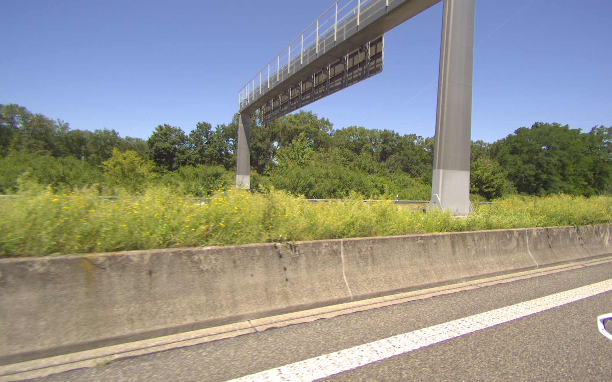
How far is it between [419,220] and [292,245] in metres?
2.90

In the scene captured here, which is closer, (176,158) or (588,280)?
(588,280)

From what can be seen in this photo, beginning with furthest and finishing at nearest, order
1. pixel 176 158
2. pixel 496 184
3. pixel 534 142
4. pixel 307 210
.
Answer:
pixel 176 158 > pixel 534 142 > pixel 496 184 > pixel 307 210

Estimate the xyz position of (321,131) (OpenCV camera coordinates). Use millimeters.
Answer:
(3286, -14777, 77871)

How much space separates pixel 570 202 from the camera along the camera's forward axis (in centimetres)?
904

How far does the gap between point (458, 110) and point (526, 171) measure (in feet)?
189

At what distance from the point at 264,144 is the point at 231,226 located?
196 feet

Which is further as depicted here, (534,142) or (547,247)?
(534,142)

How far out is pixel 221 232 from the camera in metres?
4.24

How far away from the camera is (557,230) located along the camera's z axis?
782cm

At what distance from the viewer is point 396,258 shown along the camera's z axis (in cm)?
512

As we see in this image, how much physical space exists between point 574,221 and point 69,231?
11.0m

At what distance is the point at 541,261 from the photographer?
7.05 m

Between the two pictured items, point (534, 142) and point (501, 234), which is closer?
point (501, 234)

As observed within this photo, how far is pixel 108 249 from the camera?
348 cm

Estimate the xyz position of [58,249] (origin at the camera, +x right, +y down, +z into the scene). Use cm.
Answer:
(-267, 58, 335)

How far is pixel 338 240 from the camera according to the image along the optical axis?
4628 millimetres

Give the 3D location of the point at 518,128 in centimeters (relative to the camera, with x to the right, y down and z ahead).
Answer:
(3500, -1036, 5227)

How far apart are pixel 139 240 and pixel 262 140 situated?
60.5 meters

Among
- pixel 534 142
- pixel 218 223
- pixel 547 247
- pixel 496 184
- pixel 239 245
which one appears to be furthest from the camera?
pixel 534 142

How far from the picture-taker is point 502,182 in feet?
155

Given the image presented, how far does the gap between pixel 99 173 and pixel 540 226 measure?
987 inches

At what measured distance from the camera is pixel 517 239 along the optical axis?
6882 millimetres
